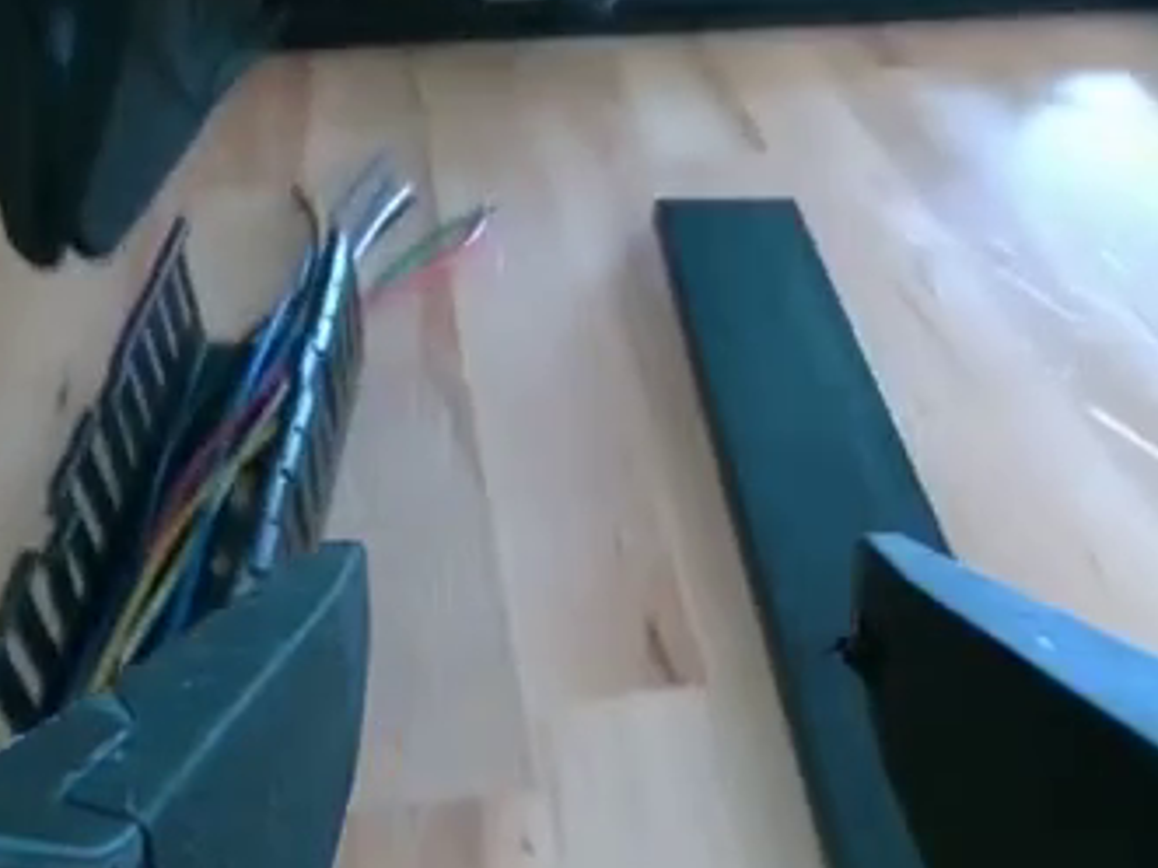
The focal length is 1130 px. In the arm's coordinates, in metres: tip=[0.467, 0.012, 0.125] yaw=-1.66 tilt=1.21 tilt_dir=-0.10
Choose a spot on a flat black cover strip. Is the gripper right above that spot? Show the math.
Flat black cover strip: pixel (767, 379)
Going straight down, the gripper lands: below the image
Gap right in the image ≈ 0.067 m
Gap up in the image ≈ 0.190 m
Image right, in the arm's axes = (cos(yaw), sin(yaw)) = (cos(-1.66), sin(-1.66)) = (-0.089, -0.996)
Image up, in the arm's axes = (-sin(yaw), cos(yaw)) = (0.996, -0.089)
Move = gap right × image right + gap up × image up = 0.067 × (-0.089, -0.996) + 0.190 × (0.996, -0.089) = (0.183, -0.084) m
Goal = tip + move = (0.467, 0.012) + (0.183, -0.084) = (0.650, -0.072) m
Distance to move = √(0.183² + (-0.084)²) = 0.201 m
Lined up (within 0.02 m)? 0.201 ≥ 0.02, so no
